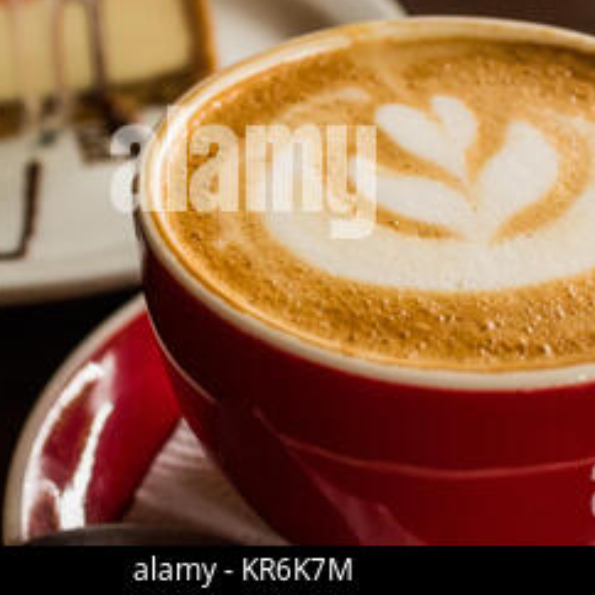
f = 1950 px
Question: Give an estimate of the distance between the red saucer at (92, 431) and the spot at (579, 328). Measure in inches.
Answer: 3.3 inches.

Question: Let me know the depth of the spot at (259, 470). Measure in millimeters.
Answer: 290 millimeters.

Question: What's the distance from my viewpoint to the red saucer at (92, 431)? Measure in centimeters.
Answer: 31.6 centimeters.

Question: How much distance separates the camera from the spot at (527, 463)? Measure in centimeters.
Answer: 27.3 centimeters.

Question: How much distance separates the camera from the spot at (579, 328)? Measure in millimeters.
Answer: 277 millimeters.

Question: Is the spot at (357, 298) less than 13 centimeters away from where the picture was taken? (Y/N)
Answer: N.

